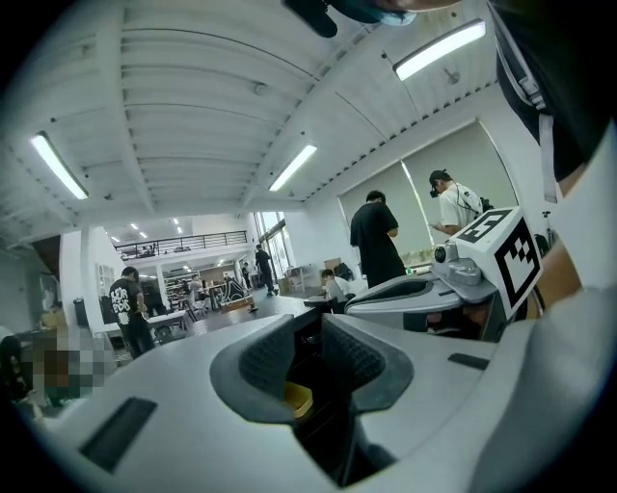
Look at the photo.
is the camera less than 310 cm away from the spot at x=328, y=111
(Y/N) Y.
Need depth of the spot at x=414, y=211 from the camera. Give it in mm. 2578
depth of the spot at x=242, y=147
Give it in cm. 191
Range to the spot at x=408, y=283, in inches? 6
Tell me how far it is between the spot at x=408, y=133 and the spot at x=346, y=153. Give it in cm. 133
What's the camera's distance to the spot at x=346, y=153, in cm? 267
